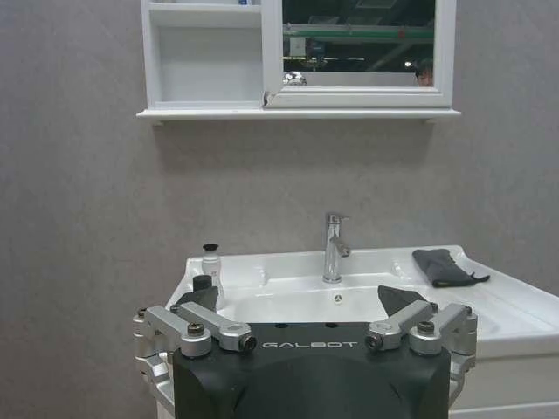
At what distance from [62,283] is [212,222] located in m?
0.451

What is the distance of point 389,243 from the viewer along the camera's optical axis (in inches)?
39.87

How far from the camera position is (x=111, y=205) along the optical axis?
925mm

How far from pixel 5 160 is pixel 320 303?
898 millimetres

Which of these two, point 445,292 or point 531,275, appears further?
point 531,275

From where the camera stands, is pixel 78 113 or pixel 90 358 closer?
pixel 78 113

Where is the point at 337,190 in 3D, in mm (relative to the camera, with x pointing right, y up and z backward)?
(161, 66, -974)

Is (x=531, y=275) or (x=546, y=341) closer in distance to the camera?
(x=546, y=341)

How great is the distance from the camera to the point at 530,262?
1065 millimetres

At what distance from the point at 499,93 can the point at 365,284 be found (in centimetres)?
67.0

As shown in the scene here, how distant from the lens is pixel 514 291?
77.2 centimetres

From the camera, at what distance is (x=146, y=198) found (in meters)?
0.929

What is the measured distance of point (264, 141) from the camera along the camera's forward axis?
935 millimetres

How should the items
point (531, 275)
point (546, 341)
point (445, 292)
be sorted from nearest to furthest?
point (546, 341), point (445, 292), point (531, 275)

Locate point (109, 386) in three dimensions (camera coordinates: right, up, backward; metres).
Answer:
(-0.505, -0.509, -1.001)

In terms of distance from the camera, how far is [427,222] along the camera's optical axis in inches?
39.97

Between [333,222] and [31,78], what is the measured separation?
853 mm

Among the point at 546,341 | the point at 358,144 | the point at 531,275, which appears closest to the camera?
the point at 546,341

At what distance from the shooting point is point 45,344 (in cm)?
96.5

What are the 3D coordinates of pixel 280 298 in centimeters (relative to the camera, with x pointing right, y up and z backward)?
(0.0, -21.2, -86.6)

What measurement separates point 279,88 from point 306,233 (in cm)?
40.0

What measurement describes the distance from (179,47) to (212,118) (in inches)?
9.41

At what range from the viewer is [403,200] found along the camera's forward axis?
998mm
